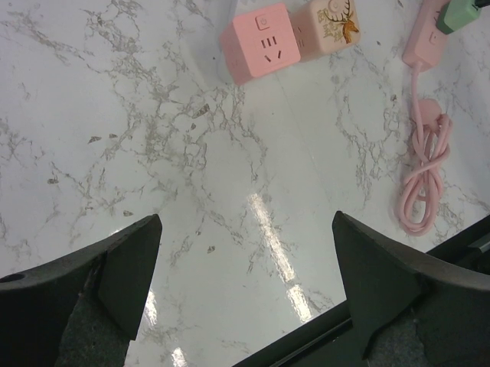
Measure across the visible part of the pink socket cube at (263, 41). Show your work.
Physical span ≈ 7.7 cm
Opposite edges: (224, 54), (292, 33)
Apparent span = sqrt((292 - 224)^2 + (54 - 33)^2) = 71 px
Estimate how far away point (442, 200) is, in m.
0.448
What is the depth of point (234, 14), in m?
0.342
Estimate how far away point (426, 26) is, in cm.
42.9
